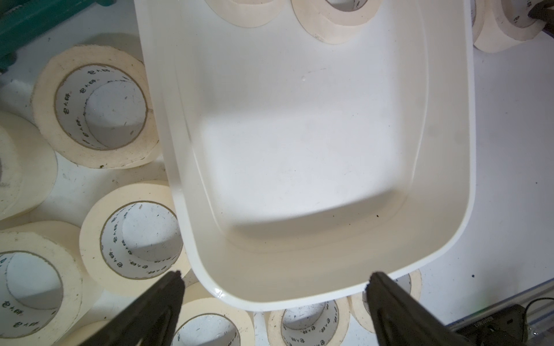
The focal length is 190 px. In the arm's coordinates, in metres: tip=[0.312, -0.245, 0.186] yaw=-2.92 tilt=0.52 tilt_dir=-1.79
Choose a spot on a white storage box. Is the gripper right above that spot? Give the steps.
White storage box: pixel (318, 141)
Where the gripper would land: (246, 212)
Gap right in the picture ≈ 0.102 m
Gap up in the picture ≈ 0.092 m
Picture right, in the arm's axes = (cos(yaw), sin(yaw)) = (cos(-2.92), sin(-2.92)) = (-0.976, -0.220)
Picture up, in the arm's axes = (-sin(yaw), cos(yaw)) = (0.220, -0.976)
Move = gap right · picture right + gap up · picture up = 0.102 · (-0.976, -0.220) + 0.092 · (0.220, -0.976) = (-0.079, -0.112) m
Target = tip + move = (0.312, -0.245) + (-0.079, -0.112) = (0.233, -0.357) m
Distance to move = √((-0.079)² + (-0.112)²) = 0.137 m
Lined up (within 0.02 m)? 0.137 ≥ 0.02, so no
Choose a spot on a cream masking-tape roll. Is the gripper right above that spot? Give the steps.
Cream masking-tape roll: pixel (49, 290)
Where the gripper would land: (246, 212)
Gap right in the picture ≈ -0.223 m
Gap up in the picture ≈ -0.074 m
Picture right, in the arm's axes = (cos(yaw), sin(yaw)) = (cos(-2.92), sin(-2.92)) = (-0.976, -0.220)
Picture up, in the arm's axes = (-sin(yaw), cos(yaw)) = (0.220, -0.976)
Move = gap right · picture right + gap up · picture up = -0.223 · (-0.976, -0.220) + (-0.074) · (0.220, -0.976) = (0.201, 0.121) m
Target = tip + move = (0.312, -0.245) + (0.201, 0.121) = (0.513, -0.124) m
Distance to move = √(0.201² + 0.121²) = 0.235 m
Lined up (within 0.02 m)? 0.235 ≥ 0.02, so no
